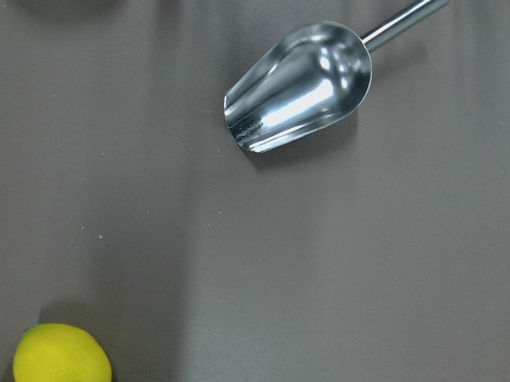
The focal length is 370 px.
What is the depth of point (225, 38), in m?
0.388
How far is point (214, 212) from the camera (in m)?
0.369
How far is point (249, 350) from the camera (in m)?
0.358
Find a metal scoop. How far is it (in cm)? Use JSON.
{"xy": [300, 85], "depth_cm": 35.6}
